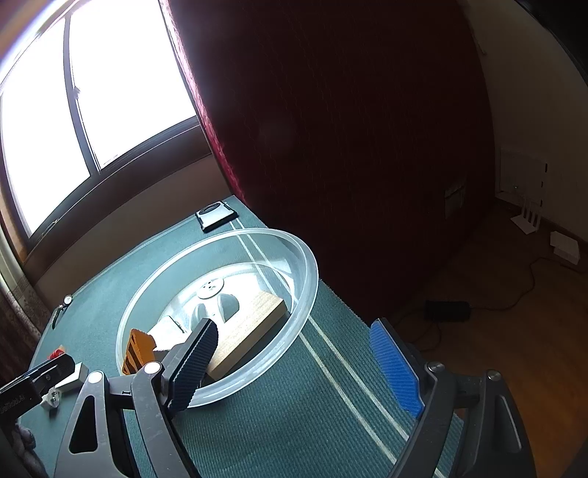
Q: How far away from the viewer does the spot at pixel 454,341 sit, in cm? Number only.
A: 69.3
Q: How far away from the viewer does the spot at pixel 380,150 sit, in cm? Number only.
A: 58.0
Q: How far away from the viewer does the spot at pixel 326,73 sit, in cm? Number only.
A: 42.8
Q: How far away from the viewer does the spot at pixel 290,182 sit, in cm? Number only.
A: 51.4
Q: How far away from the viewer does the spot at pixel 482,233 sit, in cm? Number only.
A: 107.6
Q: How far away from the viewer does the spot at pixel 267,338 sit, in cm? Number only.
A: 18.1
